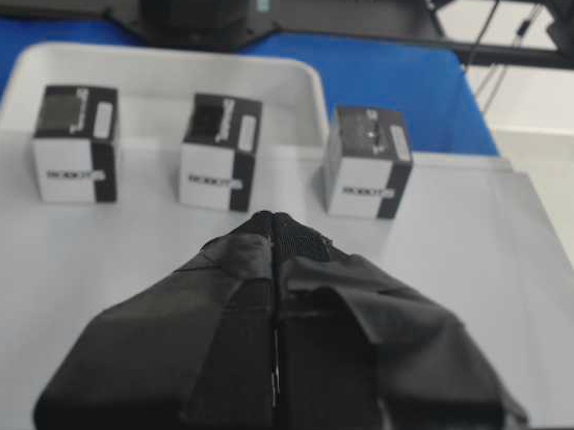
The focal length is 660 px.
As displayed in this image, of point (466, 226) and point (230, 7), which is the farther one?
point (230, 7)

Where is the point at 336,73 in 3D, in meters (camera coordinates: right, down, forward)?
(0.052, -0.150, 0.699)

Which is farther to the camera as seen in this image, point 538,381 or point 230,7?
point 230,7

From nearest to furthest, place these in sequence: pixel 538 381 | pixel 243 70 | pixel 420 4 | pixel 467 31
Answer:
pixel 538 381 → pixel 243 70 → pixel 420 4 → pixel 467 31

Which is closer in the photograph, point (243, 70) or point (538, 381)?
point (538, 381)

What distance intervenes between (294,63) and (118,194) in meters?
0.271

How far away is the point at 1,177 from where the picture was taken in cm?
44.2

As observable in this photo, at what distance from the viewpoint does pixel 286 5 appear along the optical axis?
2.601ft

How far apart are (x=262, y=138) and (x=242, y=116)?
6.82 inches

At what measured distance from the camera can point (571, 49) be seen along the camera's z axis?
2.598 feet

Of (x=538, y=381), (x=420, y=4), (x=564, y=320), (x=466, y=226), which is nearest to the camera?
(x=538, y=381)

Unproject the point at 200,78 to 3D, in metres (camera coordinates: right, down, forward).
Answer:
(-0.084, -0.132, 0.636)

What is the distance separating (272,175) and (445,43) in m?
0.394

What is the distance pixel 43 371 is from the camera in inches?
13.80

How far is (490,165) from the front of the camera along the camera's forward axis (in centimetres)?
51.8

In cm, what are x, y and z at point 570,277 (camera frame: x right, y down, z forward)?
(19.1, 4.3, 44.7)

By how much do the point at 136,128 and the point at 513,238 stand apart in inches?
13.33

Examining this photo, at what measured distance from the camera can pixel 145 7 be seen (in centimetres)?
71.2

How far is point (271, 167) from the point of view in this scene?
483 millimetres

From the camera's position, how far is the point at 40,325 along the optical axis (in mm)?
369

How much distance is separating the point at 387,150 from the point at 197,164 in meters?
0.122

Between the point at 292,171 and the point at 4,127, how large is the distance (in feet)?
0.784

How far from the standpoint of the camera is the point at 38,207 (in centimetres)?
42.8
